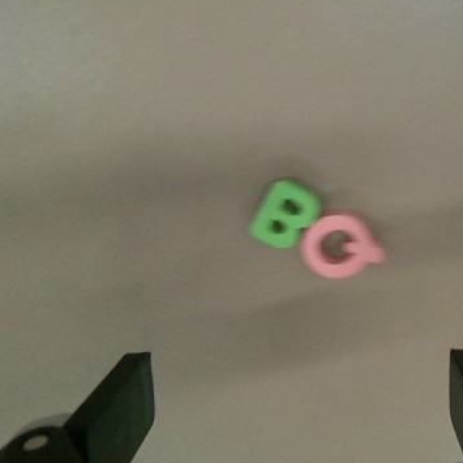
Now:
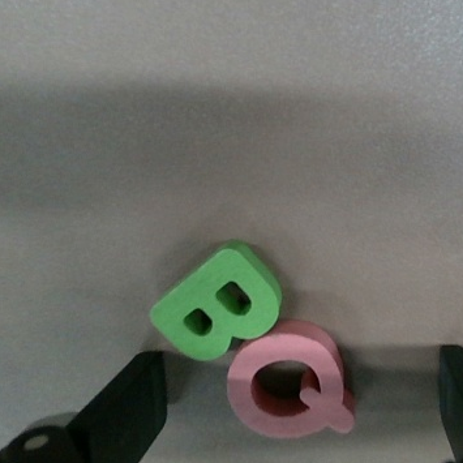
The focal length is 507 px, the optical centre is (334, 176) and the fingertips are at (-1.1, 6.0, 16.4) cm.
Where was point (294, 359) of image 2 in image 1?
[335, 229]
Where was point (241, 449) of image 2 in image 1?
[315, 298]
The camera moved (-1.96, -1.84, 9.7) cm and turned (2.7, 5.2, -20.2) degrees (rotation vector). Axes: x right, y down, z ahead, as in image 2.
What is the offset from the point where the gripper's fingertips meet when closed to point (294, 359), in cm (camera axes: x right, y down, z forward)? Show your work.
Same point in image 1: (335, 229)
Lens distortion: small
Without the rotation = (335, 229) rotated by (-2.7, -5.2, 20.2) degrees = (267, 242)
Shift in y = 242 - 359 = -117 px
Pixels from centre = 242 - 176 = 66 px
Depth = (focal length * move down - pixels from centre * move ahead) / shift = (507 * (-1.84) - 66 * 9.7) / (-117) = (-932.88 - 640.2) / (-117) = -1573.08 / (-117) = 13.4 cm
Right of the camera = (x - centre x) * depth / focal length = (294 - 334) * 13.4 / 507 = -1.1 cm
Down from the camera = (y - centre y) * depth / focal length = (359 - 176) * 13.4 / 507 = 4.8 cm
Offset = (right, down, depth) - fingertips = (-1.1, 4.8, 13.4) - (-1.1, 6.0, 16.4) = (0.0, -1.2, -3.0) cm
Between the fingers? maybe
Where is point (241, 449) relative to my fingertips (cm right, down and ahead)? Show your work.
Same point in image 1: (315, 298)
Lens distortion: small
Without the rotation = (315, 298) rotated by (-2.7, -5.2, 20.2) degrees = (223, 302)
Shift in y = 302 - 449 = -147 px
Pixels from centre = 302 - 176 = 126 px
Depth = (focal length * move down - pixels from centre * move ahead) / shift = (507 * (-1.84) - 126 * 9.7) / (-147) = (-932.88 - 1222.2) / (-147) = -2155.08 / (-147) = 14.7 cm
Right of the camera = (x - centre x) * depth / focal length = (241 - 334) * 14.7 / 507 = -2.7 cm
Down from the camera = (y - centre y) * depth / focal length = (449 - 176) * 14.7 / 507 = 7.9 cm
Offset = (right, down, depth) - fingertips = (-2.7, 7.9, 14.7) - (-1.1, 6.0, 16.4) = (-1.6, 1.9, -1.7) cm
Between the fingers? maybe
